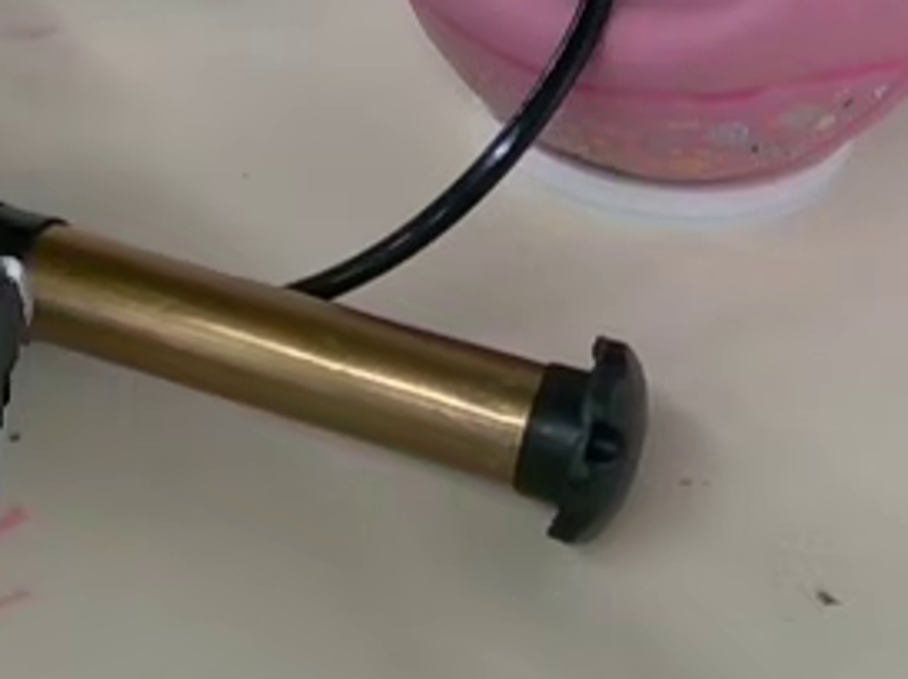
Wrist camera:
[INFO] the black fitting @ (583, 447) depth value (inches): 11
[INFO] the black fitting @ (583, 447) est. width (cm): 2
